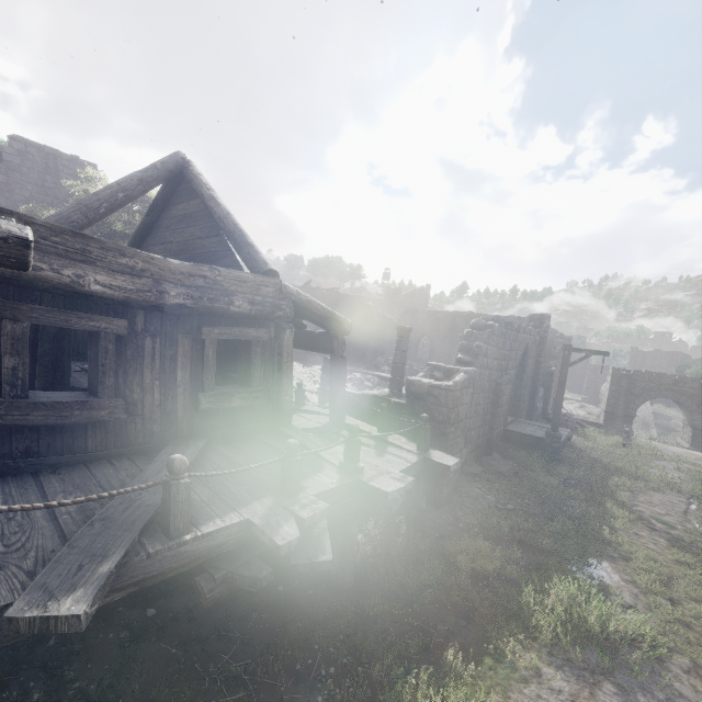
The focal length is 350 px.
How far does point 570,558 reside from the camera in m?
7.10

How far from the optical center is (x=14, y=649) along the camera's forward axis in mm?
4094

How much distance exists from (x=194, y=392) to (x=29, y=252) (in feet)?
12.3

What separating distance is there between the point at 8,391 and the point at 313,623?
5035 mm

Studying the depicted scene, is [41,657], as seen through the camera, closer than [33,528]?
No

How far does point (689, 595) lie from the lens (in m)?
6.54

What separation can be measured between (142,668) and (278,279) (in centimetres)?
598

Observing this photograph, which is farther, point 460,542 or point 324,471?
point 460,542

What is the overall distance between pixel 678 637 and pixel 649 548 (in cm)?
307

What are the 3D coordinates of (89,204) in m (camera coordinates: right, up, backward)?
(-4.98, 2.79, -6.68)

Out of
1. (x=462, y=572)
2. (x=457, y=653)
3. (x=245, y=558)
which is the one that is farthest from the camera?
(x=462, y=572)

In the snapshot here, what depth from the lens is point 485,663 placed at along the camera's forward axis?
4.83 meters

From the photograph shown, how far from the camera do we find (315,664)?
14.9ft

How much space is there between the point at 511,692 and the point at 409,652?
1.27 meters

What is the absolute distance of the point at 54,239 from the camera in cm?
432

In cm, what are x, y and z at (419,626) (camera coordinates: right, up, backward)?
(103, -416, -530)

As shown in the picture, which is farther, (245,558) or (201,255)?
(201,255)

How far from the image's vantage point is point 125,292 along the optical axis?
487cm

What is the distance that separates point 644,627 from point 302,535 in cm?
567

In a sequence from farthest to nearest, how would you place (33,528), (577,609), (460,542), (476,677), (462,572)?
(460,542), (462,572), (577,609), (476,677), (33,528)

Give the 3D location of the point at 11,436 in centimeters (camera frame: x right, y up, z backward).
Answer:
(-405, -102, -419)

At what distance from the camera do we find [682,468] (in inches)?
610

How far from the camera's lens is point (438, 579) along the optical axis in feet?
20.8
